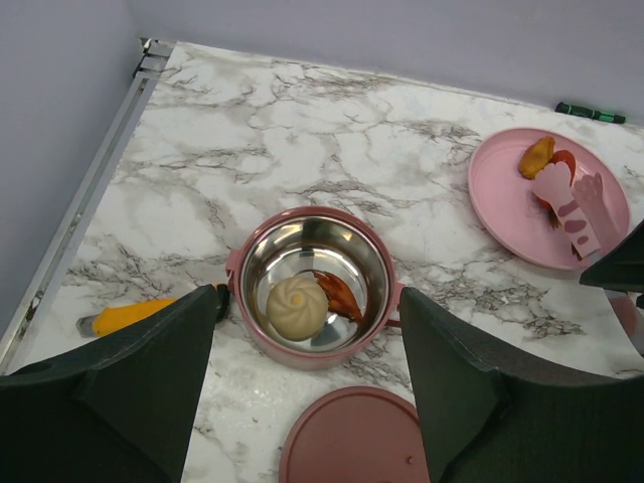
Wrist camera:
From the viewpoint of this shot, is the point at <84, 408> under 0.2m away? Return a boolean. True
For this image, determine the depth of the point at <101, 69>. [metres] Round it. Approx. 0.49m.
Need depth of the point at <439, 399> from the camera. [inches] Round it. Approx. 4in.
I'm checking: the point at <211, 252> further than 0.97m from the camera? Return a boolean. False
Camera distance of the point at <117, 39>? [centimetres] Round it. Approx. 52cm.
